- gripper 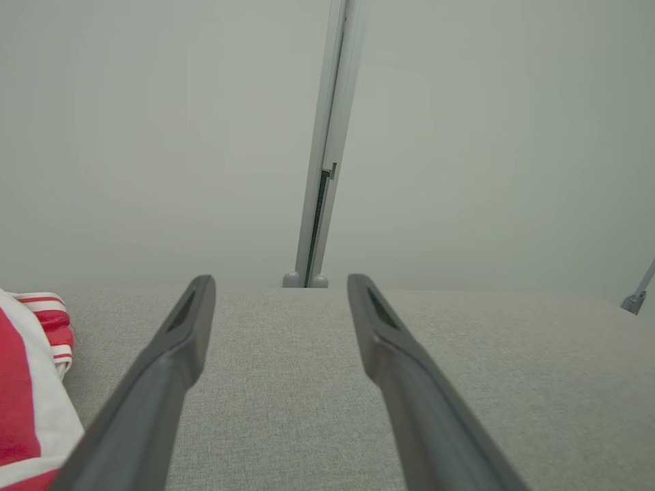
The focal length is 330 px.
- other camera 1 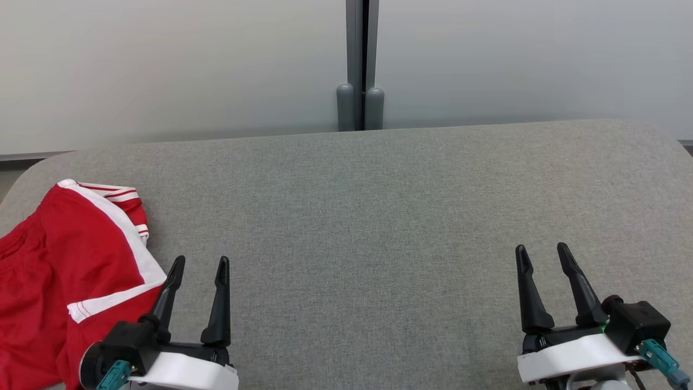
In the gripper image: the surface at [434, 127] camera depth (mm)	728
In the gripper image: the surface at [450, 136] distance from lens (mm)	744
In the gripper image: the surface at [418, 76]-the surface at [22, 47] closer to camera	surface at [22, 47]
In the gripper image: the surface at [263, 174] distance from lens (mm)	679
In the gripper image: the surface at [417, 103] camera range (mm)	700
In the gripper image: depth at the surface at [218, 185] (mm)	660
